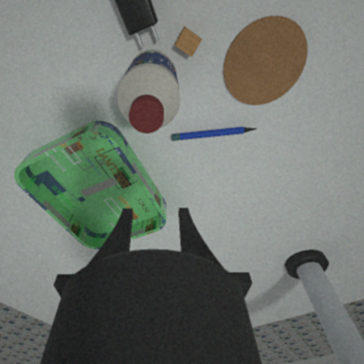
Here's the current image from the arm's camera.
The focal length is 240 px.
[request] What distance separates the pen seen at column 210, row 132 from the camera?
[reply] Approximately 35.3 cm.
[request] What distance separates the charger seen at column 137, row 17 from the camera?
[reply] Approximately 24.9 cm.
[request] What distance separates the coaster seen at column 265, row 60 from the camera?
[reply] Approximately 30.4 cm.
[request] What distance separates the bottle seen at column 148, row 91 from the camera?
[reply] Approximately 20.5 cm.
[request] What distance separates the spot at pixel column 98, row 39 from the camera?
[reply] Approximately 27.9 cm.
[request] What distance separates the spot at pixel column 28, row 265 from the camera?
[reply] Approximately 53.7 cm.
